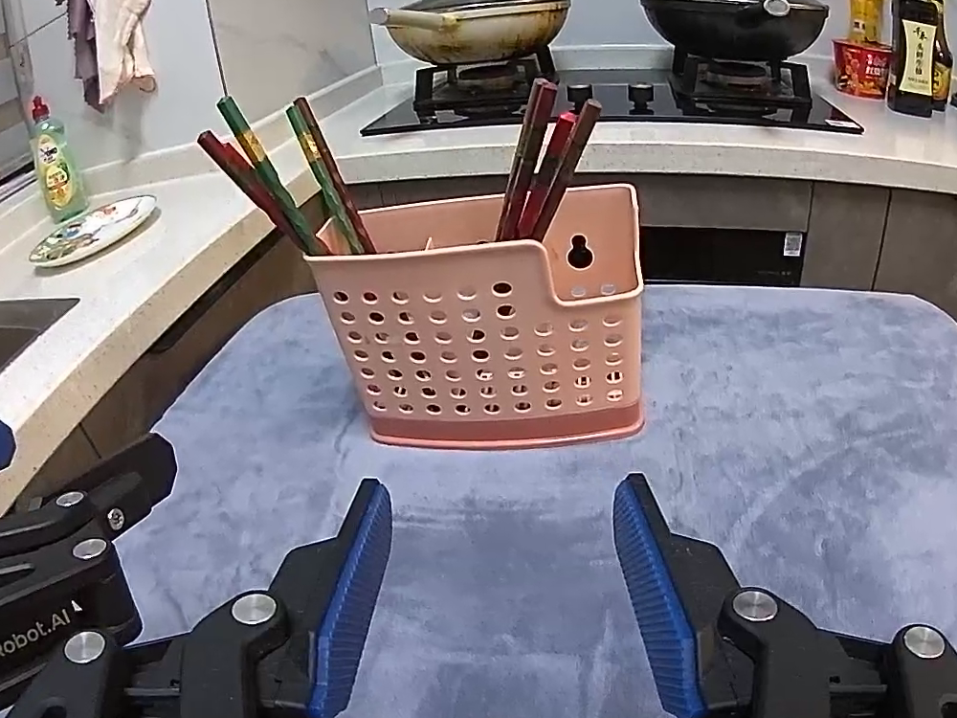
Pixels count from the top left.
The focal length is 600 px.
depth from camera for the brown chopstick at 538,108
[inches] No need to be exact.
10 in

What's the minimum gripper opening that fits around the pink perforated holder at 469,341 (inches)? No need to be exact.
7 in

In three-dimensional space, how far apart are the stove at 698,90 and the green chopstick at 256,155 (inches)? No need to be exact.
32 in

